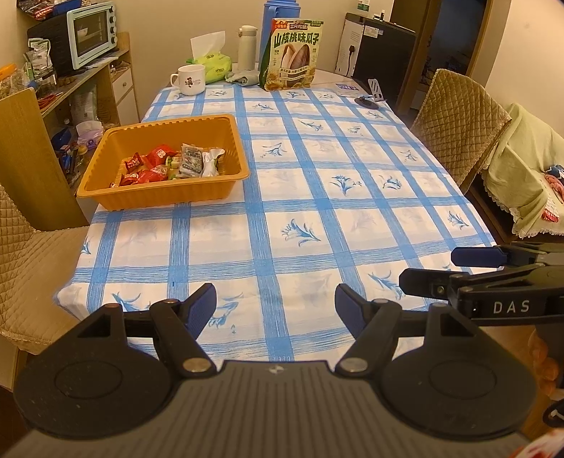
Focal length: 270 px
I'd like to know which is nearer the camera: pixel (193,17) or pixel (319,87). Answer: Pixel (319,87) is nearer.
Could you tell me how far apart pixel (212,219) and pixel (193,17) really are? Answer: roughly 133.6 cm
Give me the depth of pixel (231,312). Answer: Approximately 31.4 cm.
